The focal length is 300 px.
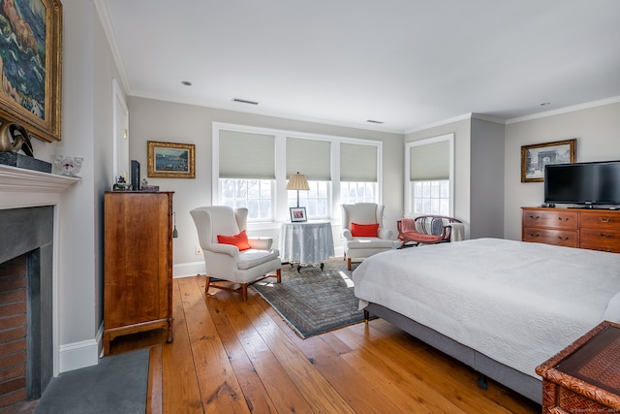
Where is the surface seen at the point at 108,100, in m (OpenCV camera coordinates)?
(-1.74, -0.92, 2.58)

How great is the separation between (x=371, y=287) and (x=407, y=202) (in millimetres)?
4095

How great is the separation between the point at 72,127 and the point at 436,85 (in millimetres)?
3717

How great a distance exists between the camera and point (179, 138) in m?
4.20

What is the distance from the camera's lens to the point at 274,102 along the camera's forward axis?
14.3 ft

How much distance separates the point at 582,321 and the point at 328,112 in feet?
13.9

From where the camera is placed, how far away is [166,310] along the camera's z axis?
93.0 inches

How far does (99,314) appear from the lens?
2.20 meters

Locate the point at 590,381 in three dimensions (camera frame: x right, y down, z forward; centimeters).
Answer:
(61, 38, 64)

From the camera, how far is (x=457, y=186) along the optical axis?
516cm

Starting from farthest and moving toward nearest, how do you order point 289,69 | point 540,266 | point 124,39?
1. point 289,69
2. point 124,39
3. point 540,266

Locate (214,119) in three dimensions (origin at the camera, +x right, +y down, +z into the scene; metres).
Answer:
(-1.41, -1.29, 4.41)

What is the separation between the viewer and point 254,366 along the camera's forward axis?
2020 millimetres

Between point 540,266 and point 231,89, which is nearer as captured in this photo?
point 540,266

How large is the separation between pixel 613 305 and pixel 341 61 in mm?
2780

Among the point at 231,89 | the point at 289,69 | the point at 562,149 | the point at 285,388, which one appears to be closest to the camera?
the point at 285,388

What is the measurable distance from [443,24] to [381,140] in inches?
141

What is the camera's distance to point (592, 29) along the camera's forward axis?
244 cm

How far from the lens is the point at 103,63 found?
238 cm

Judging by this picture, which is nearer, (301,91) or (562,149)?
(301,91)

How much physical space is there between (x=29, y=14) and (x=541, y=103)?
18.3ft

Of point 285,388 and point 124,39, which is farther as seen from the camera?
point 124,39

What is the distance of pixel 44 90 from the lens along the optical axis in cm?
165
